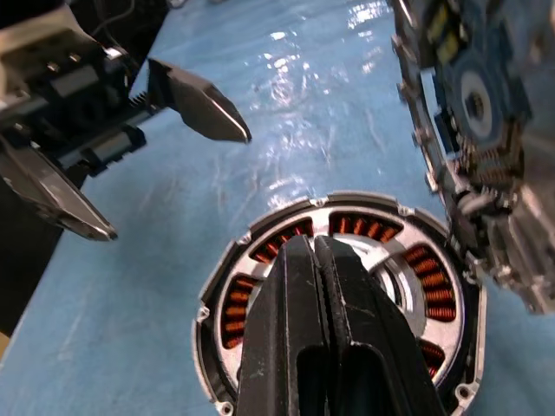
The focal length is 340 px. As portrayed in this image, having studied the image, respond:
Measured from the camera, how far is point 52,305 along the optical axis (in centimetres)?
21.4

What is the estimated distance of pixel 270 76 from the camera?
13.69 inches

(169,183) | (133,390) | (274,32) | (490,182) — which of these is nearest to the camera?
(490,182)

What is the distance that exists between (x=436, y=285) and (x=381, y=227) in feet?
0.085

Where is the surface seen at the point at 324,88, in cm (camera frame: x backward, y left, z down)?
(-29.6, -4.4, -10.6)

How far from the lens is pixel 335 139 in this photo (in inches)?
9.46

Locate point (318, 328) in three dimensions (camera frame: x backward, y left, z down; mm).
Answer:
(-62, -8, 21)

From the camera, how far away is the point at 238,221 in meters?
0.212

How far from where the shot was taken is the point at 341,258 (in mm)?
80

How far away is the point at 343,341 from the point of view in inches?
2.38

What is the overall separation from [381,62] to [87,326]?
300mm

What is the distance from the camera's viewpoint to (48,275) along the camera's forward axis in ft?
0.780

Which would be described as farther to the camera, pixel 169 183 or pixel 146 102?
pixel 169 183

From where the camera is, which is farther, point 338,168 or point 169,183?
point 169,183

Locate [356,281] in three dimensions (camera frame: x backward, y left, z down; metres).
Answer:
(-0.073, -0.018, 0.015)

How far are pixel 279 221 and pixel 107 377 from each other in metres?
0.116

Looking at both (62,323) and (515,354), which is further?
(62,323)

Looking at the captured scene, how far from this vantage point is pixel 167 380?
0.504ft

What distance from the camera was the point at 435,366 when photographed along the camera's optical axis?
0.098 m

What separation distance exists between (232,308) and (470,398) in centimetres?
7.7

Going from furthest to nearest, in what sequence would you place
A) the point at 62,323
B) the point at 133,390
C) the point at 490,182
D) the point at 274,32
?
the point at 274,32 → the point at 62,323 → the point at 133,390 → the point at 490,182

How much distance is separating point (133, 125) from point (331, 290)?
0.155 metres

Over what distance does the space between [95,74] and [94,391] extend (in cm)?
14.9
